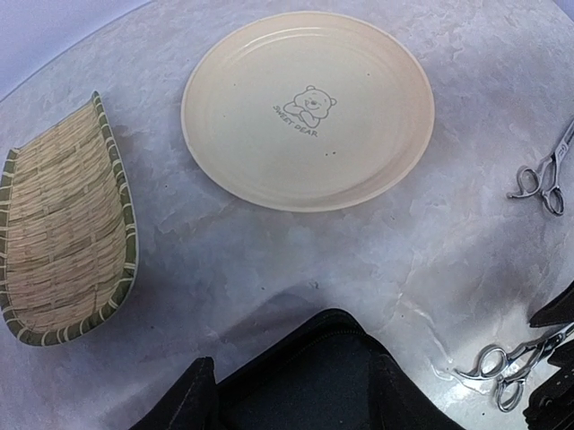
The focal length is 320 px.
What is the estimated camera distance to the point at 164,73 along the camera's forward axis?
0.930 ft

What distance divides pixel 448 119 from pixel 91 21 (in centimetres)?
46.8

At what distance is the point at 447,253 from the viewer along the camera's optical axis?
21.2cm

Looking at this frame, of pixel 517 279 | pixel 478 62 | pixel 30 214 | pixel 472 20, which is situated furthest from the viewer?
pixel 472 20

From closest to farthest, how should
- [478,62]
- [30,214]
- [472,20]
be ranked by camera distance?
[30,214] < [478,62] < [472,20]

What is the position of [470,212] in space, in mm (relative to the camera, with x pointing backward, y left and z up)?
(-219, -142, 2)

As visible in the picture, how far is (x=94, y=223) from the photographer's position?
0.759ft

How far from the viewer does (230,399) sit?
7.03 inches

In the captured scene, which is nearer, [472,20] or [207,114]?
[207,114]

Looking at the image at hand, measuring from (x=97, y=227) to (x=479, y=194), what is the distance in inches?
12.28

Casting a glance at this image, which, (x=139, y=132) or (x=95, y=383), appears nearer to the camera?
(x=95, y=383)

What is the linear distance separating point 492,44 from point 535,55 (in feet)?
0.219

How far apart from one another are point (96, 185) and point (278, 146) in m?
0.158

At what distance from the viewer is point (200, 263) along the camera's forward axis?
0.737 feet

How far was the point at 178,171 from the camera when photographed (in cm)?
24.8

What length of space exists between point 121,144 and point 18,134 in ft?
0.623

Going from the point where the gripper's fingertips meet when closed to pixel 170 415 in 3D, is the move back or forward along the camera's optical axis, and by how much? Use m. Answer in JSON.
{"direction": "back", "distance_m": 0.034}

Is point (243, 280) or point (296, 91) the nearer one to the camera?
point (243, 280)

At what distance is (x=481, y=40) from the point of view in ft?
0.889

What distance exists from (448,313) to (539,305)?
87 millimetres

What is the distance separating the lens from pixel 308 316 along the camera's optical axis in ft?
0.683

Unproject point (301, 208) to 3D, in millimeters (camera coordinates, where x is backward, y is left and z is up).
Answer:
(-201, -9, 5)

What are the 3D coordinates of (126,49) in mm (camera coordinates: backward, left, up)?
(-304, 189, 195)

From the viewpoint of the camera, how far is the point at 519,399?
17.1 centimetres

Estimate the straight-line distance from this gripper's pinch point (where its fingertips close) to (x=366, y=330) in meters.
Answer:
0.123

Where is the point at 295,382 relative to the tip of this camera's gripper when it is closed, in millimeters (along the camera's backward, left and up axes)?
(-84, -4, -53)

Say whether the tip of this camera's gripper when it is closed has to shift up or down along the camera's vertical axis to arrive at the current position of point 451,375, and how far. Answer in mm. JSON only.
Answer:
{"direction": "down", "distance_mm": 64}
